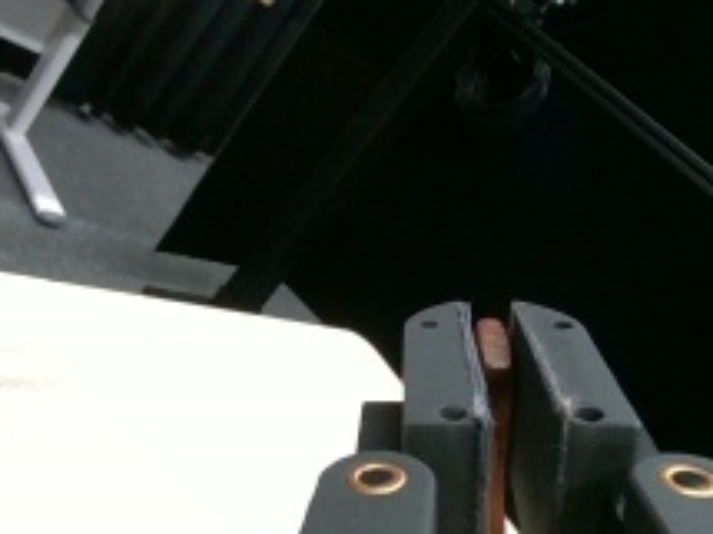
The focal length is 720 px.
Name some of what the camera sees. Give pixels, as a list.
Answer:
- spoon handle (495,466)
- bowl (134,529)

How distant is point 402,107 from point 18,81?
54.49 inches

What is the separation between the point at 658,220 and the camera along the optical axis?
132.1 centimetres

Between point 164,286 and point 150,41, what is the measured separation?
36.30 inches

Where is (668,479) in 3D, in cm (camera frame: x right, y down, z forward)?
(3.0, 2.0, 6.5)

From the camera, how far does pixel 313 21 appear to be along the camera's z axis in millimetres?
1478

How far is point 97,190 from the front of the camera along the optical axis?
7.010 feet

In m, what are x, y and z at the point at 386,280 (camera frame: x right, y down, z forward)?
(0.075, 0.034, 1.732)

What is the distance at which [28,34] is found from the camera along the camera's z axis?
6.395ft

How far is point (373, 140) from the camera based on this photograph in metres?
1.64

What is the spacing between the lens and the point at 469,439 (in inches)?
3.01

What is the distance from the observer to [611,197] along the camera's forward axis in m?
1.39

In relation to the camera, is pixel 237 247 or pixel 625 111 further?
pixel 237 247

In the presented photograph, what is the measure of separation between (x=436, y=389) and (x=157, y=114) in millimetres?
2654

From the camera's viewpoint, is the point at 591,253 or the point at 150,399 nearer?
the point at 150,399

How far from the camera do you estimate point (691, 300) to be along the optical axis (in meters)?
1.27

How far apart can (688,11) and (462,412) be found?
4.905 ft
